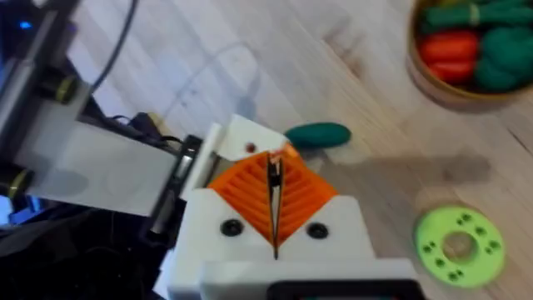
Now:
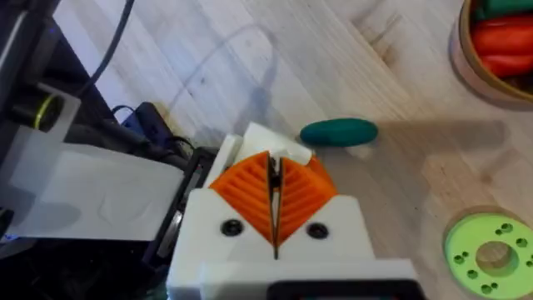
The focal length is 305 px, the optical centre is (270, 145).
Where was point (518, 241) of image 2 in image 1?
[478, 230]
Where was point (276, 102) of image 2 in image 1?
[260, 111]
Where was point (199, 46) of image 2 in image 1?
[191, 62]
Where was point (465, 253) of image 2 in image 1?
[432, 243]
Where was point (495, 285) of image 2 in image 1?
[461, 273]
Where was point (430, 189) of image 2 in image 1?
[398, 185]
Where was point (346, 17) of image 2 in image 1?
[319, 36]
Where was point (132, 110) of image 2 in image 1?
[129, 119]
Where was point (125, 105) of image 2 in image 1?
[122, 115]
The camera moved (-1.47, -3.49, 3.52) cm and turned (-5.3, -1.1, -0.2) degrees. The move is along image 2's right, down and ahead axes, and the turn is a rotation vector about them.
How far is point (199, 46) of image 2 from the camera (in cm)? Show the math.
Match in image 1: (191, 62)
Lens distortion: small
Corrected for the turn = (191, 62) rotated by (5.3, 1.1, 0.2) degrees = (195, 31)
Shift in y = 31 - 46 = -15 px
Pixels from centre = 31 - 145 = -114 px
Depth = (focal length × move down - pixels from centre × move ahead) / shift = (305 × (-3.49) - (-114) × 3.52) / (-15) = (-1064.45 - (-401.28)) / (-15) = -663.17 / (-15) = 44.2 cm
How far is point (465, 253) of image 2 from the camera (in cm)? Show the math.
Match in image 1: (432, 243)
Lens distortion: small
Corrected for the turn = (432, 243) rotated by (5.3, 1.1, 0.2) degrees = (435, 214)
Shift in y = 214 - 253 = -39 px
Pixels from centre = 214 - 145 = 69 px
Depth = (focal length × move down - pixels from centre × move ahead) / shift = (305 × (-3.49) - 69 × 3.52) / (-39) = (-1064.45 - 242.88) / (-39) = -1307.33 / (-39) = 33.5 cm
